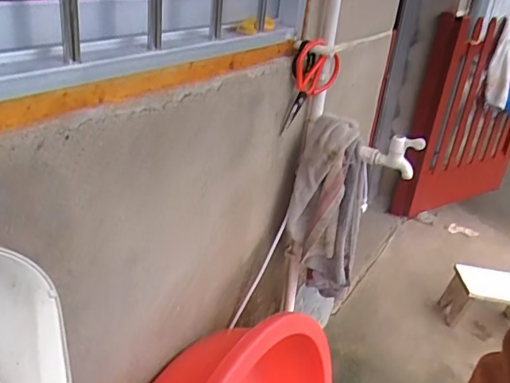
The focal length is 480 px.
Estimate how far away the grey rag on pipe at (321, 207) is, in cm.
102.7
